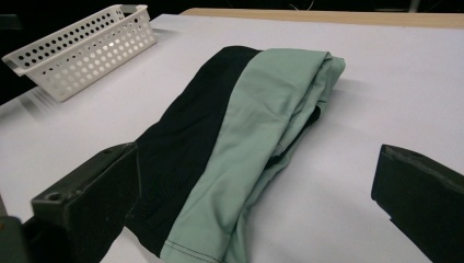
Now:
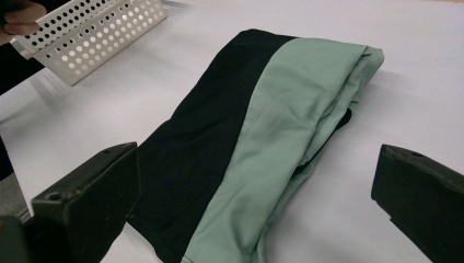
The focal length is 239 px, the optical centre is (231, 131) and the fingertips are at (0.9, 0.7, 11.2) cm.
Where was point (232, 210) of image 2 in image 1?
[213, 192]
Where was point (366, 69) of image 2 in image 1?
[329, 72]
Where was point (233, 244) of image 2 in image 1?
[214, 223]
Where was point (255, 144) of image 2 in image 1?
[235, 136]
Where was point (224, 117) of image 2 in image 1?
[207, 115]
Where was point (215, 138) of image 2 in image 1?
[198, 133]
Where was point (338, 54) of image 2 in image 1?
[304, 59]
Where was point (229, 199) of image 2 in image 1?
[210, 185]
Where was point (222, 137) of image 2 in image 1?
[205, 131]
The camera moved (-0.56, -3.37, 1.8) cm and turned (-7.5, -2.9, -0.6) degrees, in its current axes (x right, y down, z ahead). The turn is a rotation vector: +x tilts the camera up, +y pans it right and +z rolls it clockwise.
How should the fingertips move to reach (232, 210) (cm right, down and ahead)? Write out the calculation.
Same point in image 1: (213, 192)
Lens distortion: small
With the camera's turn undone = (213, 192) rotated by (7.5, 2.9, 0.6) degrees = (225, 159)
Shift in y = 159 - 210 = -51 px
Pixels from centre = 159 - 131 = 28 px
Depth = (focal length × move down - pixels from centre × move ahead) / shift = (239 × (-3.37) - 28 × 1.8) / (-51) = (-805.43 - 50.4) / (-51) = -855.83 / (-51) = 16.8 cm
Right of the camera = (x - centre x) × depth / focal length = (232 - 231) × 16.8 / 239 = 0.1 cm
Down from the camera = (y - centre y) × depth / focal length = (210 - 131) × 16.8 / 239 = 5.6 cm
From the fingertips = (right, down, depth) - fingertips = (0.1, 5.6, 16.8) - (0.9, 0.7, 11.2) = (-0.8, 4.9, 5.6) cm
Between the fingers? no
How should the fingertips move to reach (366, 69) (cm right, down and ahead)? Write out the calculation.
Same point in image 1: (329, 72)
Lens distortion: small
With the camera's turn undone = (329, 72) rotated by (7.5, 2.9, 0.6) degrees = (349, 37)
Shift in y = 37 - 69 = -32 px
Pixels from centre = 37 - 131 = -94 px
Depth = (focal length × move down - pixels from centre × move ahead) / shift = (239 × (-3.37) - (-94) × 1.8) / (-32) = (-805.43 - (-169.2)) / (-32) = -636.23 / (-32) = 19.9 cm
Right of the camera = (x - centre x) × depth / focal length = (366 - 231) × 19.9 / 239 = 11.2 cm
Down from the camera = (y - centre y) × depth / focal length = (69 - 131) × 19.9 / 239 = -5.2 cm
From the fingertips = (right, down, depth) - fingertips = (11.2, -5.2, 19.9) - (0.9, 0.7, 11.2) = (10.3, -5.9, 8.7) cm
Between the fingers? no
